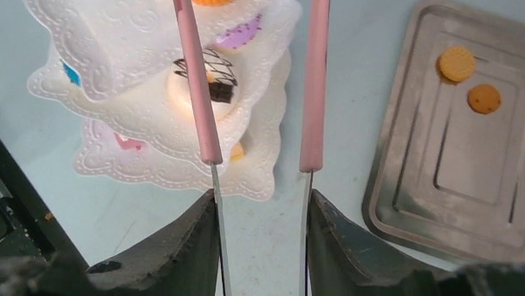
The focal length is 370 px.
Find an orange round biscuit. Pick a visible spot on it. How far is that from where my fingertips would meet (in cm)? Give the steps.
Where the fingertips would meet: at (261, 196), depth: about 14.9 cm
Orange round biscuit: at (457, 63), depth: about 50.9 cm
Ahead = object depth - fingertip depth = 50.9 - 14.9 = 36.0 cm
Right of the fingertips: about 26.8 cm
Down from the fingertips: about -13.8 cm
Straight-line distance = sqrt(ahead^2 + right^2 + down^2) = sqrt(36.0^2 + 26.8^2 + (-13.8)^2) = 47.0 cm
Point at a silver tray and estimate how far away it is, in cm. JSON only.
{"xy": [469, 192], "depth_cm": 48.1}
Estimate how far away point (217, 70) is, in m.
0.33
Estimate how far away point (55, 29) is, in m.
0.23
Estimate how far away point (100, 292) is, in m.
0.04
